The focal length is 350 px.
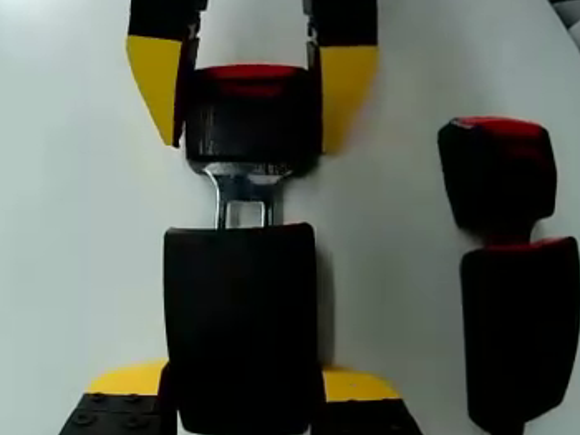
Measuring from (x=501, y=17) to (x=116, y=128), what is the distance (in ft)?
0.797

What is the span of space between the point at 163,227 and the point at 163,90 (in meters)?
0.058

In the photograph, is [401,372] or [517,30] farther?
[517,30]

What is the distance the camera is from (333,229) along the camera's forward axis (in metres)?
0.141

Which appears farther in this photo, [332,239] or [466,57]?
[466,57]

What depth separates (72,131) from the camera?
0.499 feet

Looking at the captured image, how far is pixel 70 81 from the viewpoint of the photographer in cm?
16.0

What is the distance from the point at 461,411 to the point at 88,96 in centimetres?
23.9

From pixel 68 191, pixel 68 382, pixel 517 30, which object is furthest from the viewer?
pixel 517 30

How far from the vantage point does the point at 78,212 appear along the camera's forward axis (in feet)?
0.467

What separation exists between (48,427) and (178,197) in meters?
0.134

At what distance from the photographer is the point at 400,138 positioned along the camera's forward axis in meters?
0.150

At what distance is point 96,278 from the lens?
136 millimetres

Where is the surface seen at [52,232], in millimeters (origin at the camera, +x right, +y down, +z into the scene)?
(-113, 9, 140)

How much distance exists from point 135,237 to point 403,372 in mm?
126

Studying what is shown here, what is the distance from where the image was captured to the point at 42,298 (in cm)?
13.3

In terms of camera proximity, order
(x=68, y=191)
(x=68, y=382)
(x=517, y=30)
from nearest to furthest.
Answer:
(x=68, y=382), (x=68, y=191), (x=517, y=30)

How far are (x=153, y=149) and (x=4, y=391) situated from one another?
153mm

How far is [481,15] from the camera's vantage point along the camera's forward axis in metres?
0.171

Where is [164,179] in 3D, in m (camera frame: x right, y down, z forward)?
(-0.054, -0.016, 0.146)

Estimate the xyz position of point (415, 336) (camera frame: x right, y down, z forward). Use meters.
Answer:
(0.052, 0.049, 0.132)

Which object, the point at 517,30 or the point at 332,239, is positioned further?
the point at 517,30

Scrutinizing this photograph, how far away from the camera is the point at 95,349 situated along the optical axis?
5.07 inches
